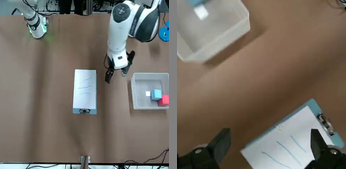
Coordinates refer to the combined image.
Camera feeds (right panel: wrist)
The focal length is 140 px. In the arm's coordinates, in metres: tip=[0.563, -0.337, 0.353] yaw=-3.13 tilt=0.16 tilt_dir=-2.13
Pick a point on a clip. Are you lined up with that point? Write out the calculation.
Clip: pixel (325, 124)
Spot straight below the gripper: (269, 100)
Gap right in the image ≈ 0.209 m
Gap up in the image ≈ -0.091 m
Image right, in the arm's axes = (cos(yaw), sin(yaw)) = (cos(-3.13), sin(-3.13)) = (-1.000, -0.012)
Image up, in the arm's axes = (-sin(yaw), cos(yaw)) = (0.012, -1.000)
Move = gap right × image right + gap up × image up = 0.209 × (-1.000, -0.012) + (-0.091) × (0.012, -1.000) = (-0.210, 0.088) m
Target = tip + move = (0.563, -0.337) + (-0.210, 0.088) = (0.353, -0.249) m
Distance to move = √((-0.210)² + 0.088²) = 0.228 m
Lined up (within 0.02 m)? 0.228 ≥ 0.02, so no
